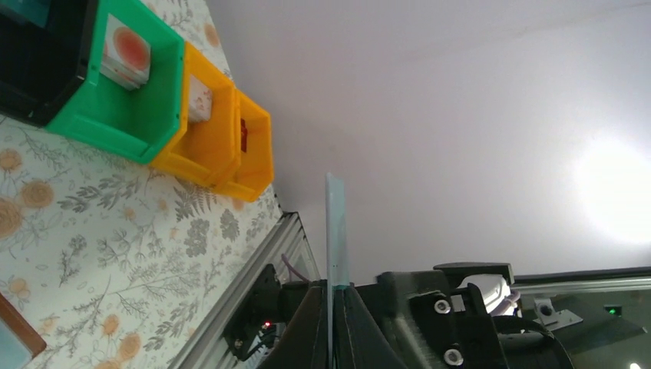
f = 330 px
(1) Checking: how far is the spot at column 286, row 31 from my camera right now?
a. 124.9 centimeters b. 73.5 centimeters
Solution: b. 73.5 centimeters
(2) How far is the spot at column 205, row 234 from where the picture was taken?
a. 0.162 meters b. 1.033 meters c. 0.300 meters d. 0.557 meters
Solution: d. 0.557 meters
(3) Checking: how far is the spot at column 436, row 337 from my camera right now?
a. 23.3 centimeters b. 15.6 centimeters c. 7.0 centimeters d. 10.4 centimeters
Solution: b. 15.6 centimeters
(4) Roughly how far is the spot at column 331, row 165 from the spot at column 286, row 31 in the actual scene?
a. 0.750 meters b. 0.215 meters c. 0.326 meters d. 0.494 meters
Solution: c. 0.326 meters
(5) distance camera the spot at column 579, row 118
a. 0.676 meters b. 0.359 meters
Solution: a. 0.676 meters
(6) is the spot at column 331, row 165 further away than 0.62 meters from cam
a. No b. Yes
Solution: b. Yes
